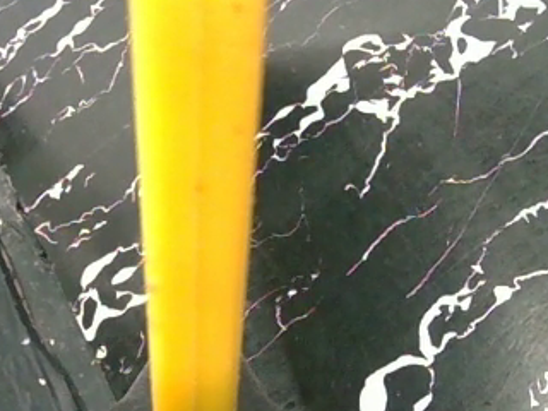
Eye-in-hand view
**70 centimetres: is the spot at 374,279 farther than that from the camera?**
no

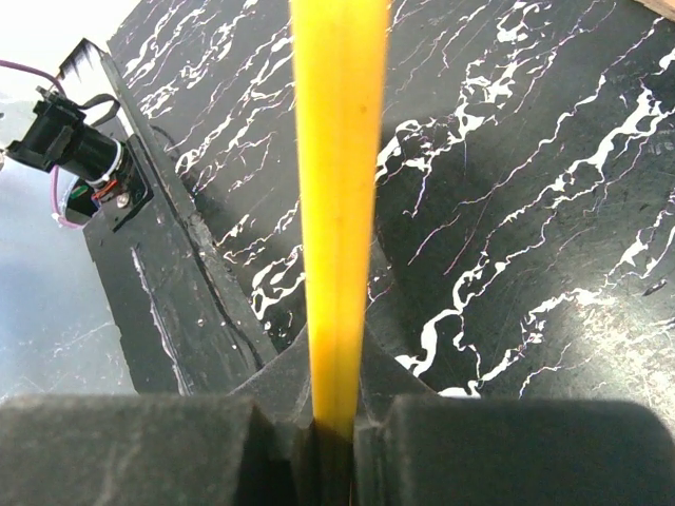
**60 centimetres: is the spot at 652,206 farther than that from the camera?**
no

